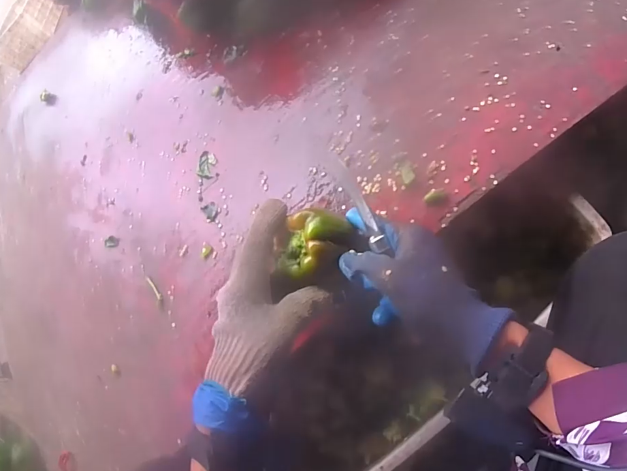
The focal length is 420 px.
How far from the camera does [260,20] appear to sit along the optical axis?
23.07 inches

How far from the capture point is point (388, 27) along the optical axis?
1.629 feet

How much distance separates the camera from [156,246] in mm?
527

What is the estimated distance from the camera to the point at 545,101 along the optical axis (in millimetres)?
382

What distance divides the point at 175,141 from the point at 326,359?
14.85 inches

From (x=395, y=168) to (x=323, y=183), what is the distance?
0.081 meters

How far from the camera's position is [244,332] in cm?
30.7

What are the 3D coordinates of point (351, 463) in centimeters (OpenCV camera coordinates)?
(4.0, 31.9, 53.2)

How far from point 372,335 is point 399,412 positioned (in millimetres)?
105

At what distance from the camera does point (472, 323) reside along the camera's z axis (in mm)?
257

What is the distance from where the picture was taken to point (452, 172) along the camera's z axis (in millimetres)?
401

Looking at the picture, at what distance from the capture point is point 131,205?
0.572 m

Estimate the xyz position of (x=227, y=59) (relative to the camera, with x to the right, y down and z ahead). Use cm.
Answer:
(-14.2, -26.2, 58.8)

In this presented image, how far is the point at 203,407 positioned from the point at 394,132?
0.330 meters

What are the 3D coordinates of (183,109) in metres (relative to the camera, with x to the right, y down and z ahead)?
(-0.201, -0.187, 0.587)

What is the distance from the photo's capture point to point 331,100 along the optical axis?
1.605ft
